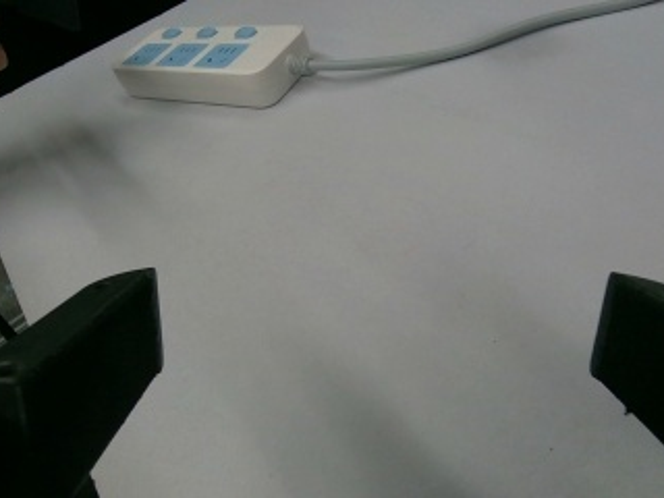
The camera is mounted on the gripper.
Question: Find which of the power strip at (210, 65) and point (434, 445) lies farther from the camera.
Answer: the power strip at (210, 65)

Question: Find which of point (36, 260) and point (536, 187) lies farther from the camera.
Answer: point (36, 260)

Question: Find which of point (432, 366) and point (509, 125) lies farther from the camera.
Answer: point (509, 125)

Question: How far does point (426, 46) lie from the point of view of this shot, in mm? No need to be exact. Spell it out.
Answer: three hundred fifteen millimetres

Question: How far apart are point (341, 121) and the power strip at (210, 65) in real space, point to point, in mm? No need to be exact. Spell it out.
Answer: one hundred ten millimetres

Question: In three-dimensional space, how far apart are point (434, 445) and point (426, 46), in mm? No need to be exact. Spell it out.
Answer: two hundred sixty-five millimetres

